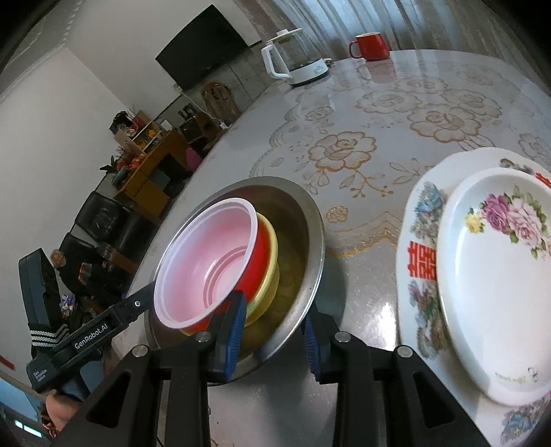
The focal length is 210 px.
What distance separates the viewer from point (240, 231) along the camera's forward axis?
18.1 cm

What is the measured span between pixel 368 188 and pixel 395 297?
0.11 metres

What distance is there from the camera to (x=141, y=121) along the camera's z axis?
232.2 centimetres

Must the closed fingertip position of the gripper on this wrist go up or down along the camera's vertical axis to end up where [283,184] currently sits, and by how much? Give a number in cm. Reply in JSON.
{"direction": "up", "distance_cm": 7.8}

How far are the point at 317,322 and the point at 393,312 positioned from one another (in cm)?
7.2

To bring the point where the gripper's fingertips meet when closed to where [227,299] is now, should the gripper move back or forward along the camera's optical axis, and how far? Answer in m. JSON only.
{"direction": "back", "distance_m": 0.020}

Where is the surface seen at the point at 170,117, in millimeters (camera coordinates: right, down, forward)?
(-1364, -1666, 2272)

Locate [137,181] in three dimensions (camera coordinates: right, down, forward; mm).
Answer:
(-1644, -716, 2135)

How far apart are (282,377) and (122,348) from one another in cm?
29.3

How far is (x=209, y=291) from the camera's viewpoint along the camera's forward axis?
0.593 ft

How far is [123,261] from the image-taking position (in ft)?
6.43

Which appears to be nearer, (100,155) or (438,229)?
(438,229)

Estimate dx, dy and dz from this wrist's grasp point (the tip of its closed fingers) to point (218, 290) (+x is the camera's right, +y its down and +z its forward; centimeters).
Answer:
(-4.9, 0.8, 5.1)

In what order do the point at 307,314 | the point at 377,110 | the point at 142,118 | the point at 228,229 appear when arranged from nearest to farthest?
the point at 307,314, the point at 228,229, the point at 377,110, the point at 142,118

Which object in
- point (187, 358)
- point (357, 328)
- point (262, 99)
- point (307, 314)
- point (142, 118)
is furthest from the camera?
point (142, 118)

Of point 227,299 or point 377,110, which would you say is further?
point 377,110

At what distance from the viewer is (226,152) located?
423mm

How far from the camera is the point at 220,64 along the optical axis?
1.51 metres

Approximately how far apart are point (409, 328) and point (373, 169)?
0.17m

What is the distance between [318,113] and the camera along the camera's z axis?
0.33 metres

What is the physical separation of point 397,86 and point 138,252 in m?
2.73

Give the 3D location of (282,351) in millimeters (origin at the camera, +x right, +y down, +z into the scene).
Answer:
(8, 85, 144)

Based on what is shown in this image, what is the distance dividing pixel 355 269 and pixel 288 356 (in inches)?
3.30

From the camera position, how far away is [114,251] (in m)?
1.88

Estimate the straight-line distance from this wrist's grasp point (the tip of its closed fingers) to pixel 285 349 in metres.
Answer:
0.05

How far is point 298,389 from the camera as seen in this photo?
0.12 meters

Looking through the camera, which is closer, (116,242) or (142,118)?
(116,242)
